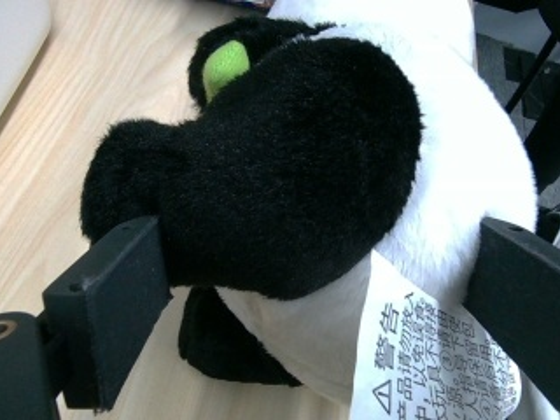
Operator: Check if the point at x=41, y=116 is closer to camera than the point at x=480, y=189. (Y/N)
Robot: N
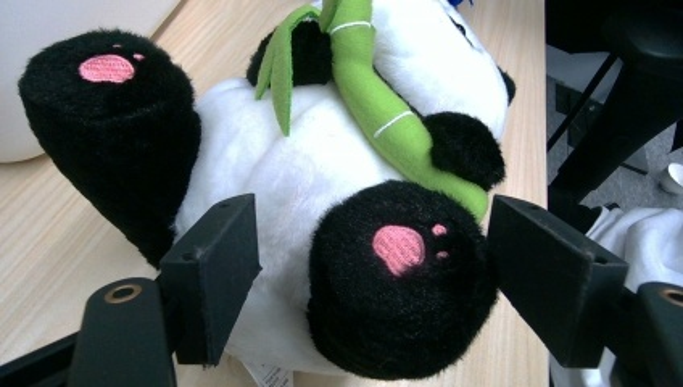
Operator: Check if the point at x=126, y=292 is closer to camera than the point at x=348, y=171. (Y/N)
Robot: Y
